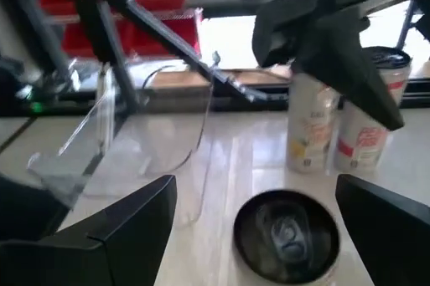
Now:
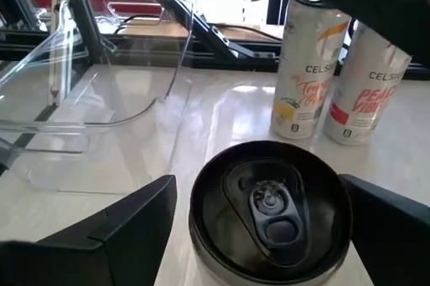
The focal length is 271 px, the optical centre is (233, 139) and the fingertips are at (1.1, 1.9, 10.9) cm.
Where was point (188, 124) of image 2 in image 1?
[215, 163]
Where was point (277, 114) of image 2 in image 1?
[290, 151]
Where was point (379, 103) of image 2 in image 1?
[378, 137]
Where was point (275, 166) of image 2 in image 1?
[288, 207]
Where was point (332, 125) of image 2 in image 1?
[340, 157]
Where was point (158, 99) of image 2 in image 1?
[192, 152]
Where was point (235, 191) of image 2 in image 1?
[262, 225]
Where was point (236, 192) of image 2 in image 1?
[262, 226]
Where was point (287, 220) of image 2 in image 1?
[297, 244]
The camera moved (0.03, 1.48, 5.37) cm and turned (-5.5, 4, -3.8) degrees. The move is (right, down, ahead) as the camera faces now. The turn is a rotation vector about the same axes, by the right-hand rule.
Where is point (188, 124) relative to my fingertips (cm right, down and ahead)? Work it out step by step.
In image 1: (215, 163)
Lens distortion: small, but there's too little parallax to triangulate reliably
Depth by eye ~ 34.6 cm
Right of the camera = (x - centre x) * depth / focal length = (188 - 233) * 34.6 / 271 = -5.7 cm
Down from the camera = (y - centre y) * depth / focal length = (124 - 139) * 34.6 / 271 = -1.9 cm
Offset = (right, down, depth) - fingertips = (-5.7, -1.9, 34.6) - (1.1, 1.9, 10.9) = (-6.8, -3.8, 23.7) cm
Between the fingers? no
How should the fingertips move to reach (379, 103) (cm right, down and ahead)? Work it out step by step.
In image 1: (378, 137)
Lens distortion: small
With the camera's turn undone = (378, 137) rotated by (5.5, -4, 3.8) degrees = (356, 120)
Parallax in x = 356 - 379 = -23 px
Pixels from centre = 356 - 233 = 123 px
Depth = (focal length * move right - pixels from centre * move ahead) / parallax = (271 * 0.03 - 123 * 5.37) / (-23) = (8.13 - 660.51) / (-23) = -652.38 / (-23) = 28.4 cm
Right of the camera = (x - centre x) * depth / focal length = (379 - 233) * 28.4 / 271 = 15.3 cm
Down from the camera = (y - centre y) * depth / focal length = (103 - 139) * 28.4 / 271 = -3.8 cm
Offset = (right, down, depth) - fingertips = (15.3, -3.8, 28.4) - (1.1, 1.9, 10.9) = (14.2, -5.7, 17.5) cm
Between the fingers? no
